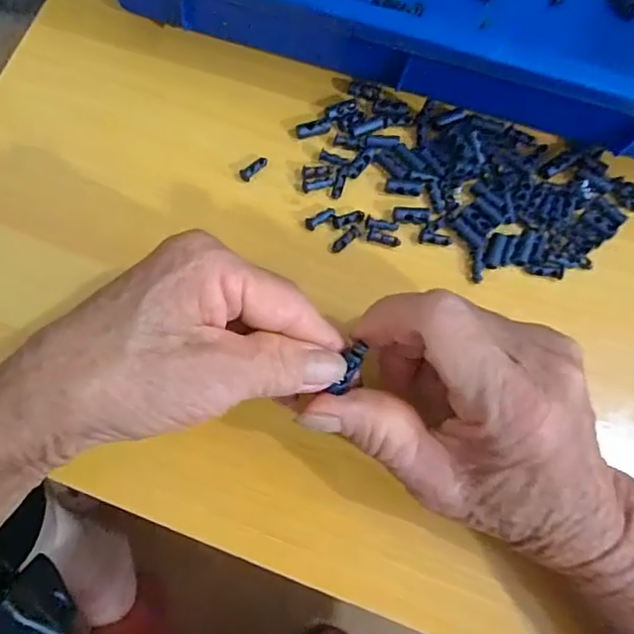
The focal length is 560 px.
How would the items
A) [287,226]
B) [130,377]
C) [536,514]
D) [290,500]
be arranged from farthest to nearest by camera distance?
[287,226]
[290,500]
[536,514]
[130,377]

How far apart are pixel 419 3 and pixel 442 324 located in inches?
8.78

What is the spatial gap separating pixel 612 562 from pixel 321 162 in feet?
0.692

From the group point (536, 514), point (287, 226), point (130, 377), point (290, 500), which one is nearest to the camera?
point (130, 377)

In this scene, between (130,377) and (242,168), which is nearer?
(130,377)

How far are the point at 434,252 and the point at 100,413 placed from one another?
18.6 cm

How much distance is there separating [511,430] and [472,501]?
3.8 centimetres

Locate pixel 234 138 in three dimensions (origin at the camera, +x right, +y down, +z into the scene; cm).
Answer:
(-4.6, -9.9, 29.6)

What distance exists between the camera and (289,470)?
265 mm

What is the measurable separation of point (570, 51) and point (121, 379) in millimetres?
301

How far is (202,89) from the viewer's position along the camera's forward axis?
0.985 feet

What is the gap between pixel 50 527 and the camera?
0.421 meters

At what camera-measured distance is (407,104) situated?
1.007 ft

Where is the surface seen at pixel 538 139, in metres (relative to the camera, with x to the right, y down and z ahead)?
(0.119, -0.099, 0.314)

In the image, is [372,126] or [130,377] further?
[372,126]

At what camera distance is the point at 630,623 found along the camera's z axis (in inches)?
8.89

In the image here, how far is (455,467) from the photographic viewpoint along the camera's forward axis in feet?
0.701

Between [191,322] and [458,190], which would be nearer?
[191,322]

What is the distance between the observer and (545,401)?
193 mm

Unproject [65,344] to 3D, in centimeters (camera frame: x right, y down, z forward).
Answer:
(-8.2, 0.9, 17.3)

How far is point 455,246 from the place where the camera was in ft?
0.963

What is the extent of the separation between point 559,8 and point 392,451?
28.5 cm

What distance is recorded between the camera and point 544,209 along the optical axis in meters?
0.302
